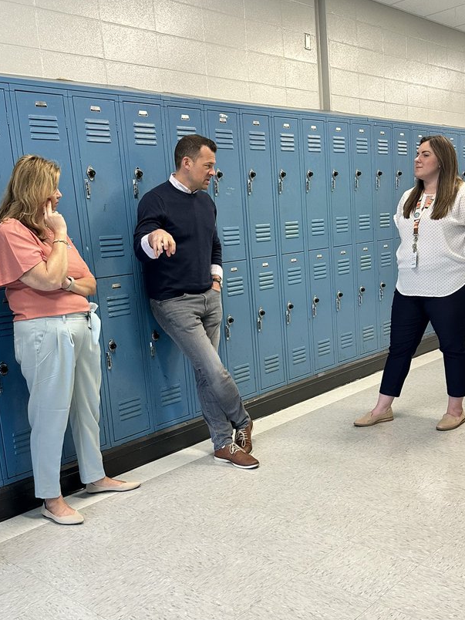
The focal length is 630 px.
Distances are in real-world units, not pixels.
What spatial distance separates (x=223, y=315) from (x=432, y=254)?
1272 mm

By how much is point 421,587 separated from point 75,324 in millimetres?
1691

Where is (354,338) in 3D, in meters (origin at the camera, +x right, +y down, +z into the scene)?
(0.95, 0.23, 4.89)

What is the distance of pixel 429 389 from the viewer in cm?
449

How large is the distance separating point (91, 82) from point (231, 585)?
2.96 m

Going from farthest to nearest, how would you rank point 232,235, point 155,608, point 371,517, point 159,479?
point 232,235
point 159,479
point 371,517
point 155,608

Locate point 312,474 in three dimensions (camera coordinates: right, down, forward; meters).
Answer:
(0.40, 0.82, 3.07)

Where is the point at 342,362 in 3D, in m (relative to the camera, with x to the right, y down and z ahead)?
(0.84, 0.41, 4.78)

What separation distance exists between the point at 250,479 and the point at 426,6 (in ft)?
16.4

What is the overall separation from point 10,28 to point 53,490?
240cm

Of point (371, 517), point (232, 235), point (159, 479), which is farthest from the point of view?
point (232, 235)

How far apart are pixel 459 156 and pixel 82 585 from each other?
18.0ft

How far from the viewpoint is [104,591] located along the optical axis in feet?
7.00

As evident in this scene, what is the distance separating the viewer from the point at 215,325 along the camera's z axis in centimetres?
339

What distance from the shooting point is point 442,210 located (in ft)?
11.1

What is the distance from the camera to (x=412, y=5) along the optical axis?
597 centimetres

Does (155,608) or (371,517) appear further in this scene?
(371,517)

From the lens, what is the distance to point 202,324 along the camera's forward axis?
335cm

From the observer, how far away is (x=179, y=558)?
2.33m

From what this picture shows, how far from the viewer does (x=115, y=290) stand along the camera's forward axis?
3282 millimetres

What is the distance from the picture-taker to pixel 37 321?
8.57ft

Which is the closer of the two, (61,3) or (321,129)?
(61,3)

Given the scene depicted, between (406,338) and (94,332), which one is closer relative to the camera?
(94,332)
